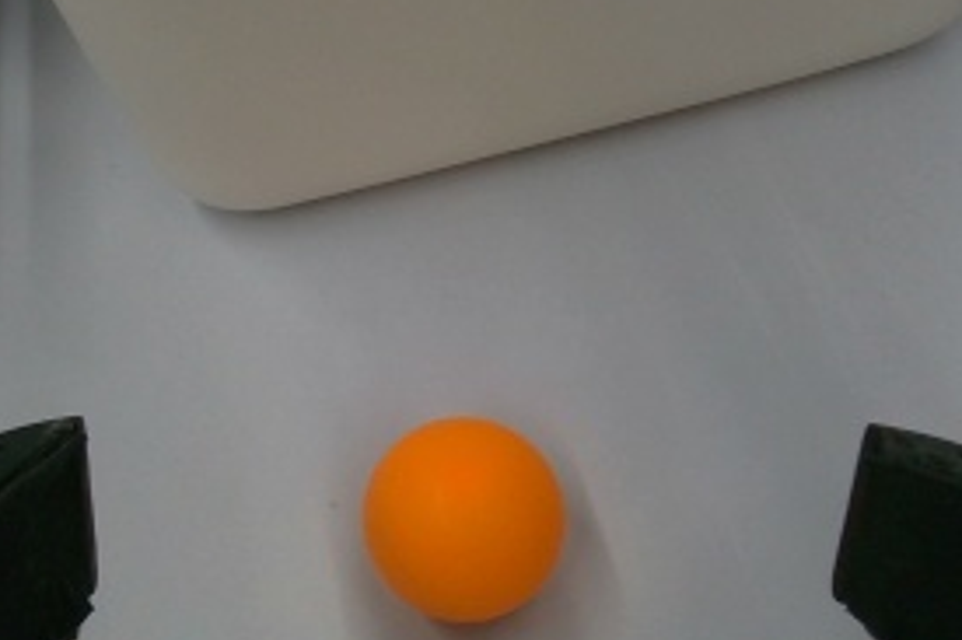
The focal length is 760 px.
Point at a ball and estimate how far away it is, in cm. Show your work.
Location: (460, 522)
Edge pixels: (391, 447), (537, 593)
Size in pixels = √((537 - 391)² + (593 - 447)²) = 206 px
Real size ≈ 3.9 cm
Distance = focal length × real size / size in pixels = 760 × 3.9 / 206 = 14.4 cm
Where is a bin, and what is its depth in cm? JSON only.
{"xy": [487, 50], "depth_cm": 17.7}
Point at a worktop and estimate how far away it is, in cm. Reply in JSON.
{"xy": [736, 316], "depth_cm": 19.1}
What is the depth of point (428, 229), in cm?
21.4
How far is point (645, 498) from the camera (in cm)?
17.2
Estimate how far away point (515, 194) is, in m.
0.22
